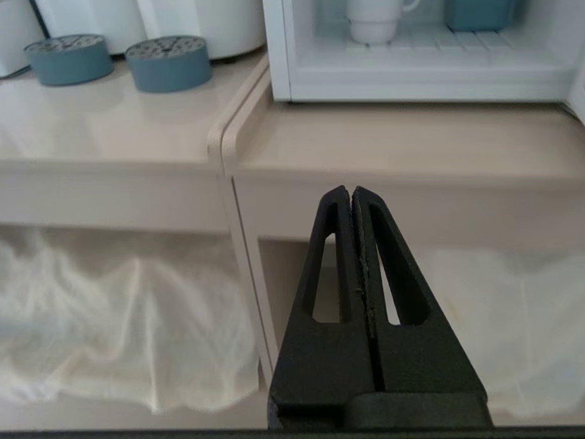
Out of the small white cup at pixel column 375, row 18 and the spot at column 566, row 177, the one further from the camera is the small white cup at pixel column 375, row 18.
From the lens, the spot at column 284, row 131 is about 47 cm away.
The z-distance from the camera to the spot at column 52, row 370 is 82 cm.
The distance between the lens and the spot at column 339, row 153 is 42 cm.
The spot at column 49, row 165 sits 47 cm from the camera.
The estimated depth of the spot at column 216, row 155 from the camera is 42 cm.
